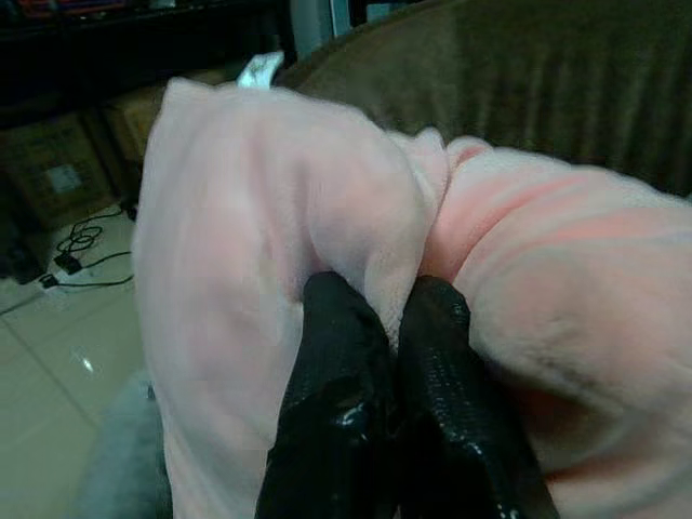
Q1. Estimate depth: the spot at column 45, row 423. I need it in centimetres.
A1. Approximately 93.7 cm.

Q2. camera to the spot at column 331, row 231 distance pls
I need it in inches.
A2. Approximately 3.7 in.

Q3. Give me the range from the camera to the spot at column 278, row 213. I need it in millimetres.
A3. Approximately 109 mm.

